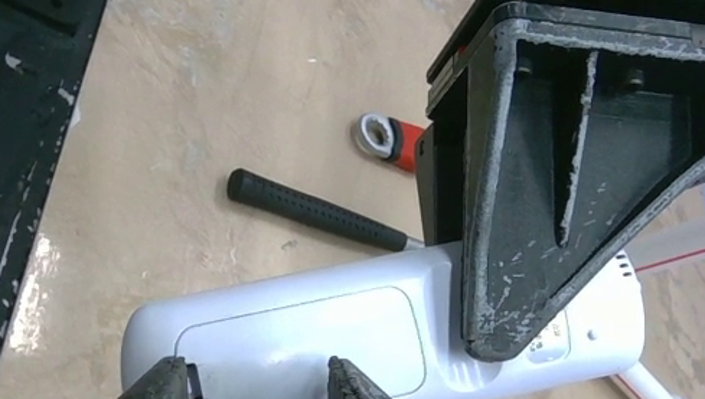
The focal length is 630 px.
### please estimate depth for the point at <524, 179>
16.7 centimeters

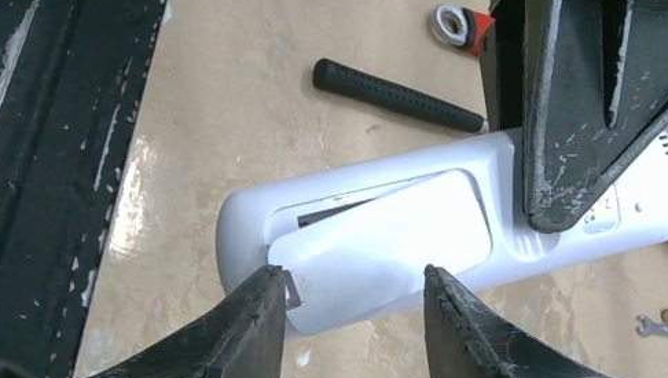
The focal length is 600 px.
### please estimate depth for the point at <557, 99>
16.2 centimeters

